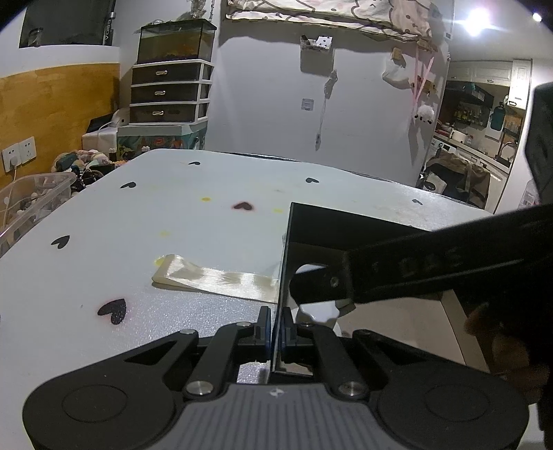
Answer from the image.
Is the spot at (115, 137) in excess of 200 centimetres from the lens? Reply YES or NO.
NO.
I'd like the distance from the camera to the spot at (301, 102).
About 108.4 centimetres.
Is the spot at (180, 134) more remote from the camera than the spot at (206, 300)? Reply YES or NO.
YES.
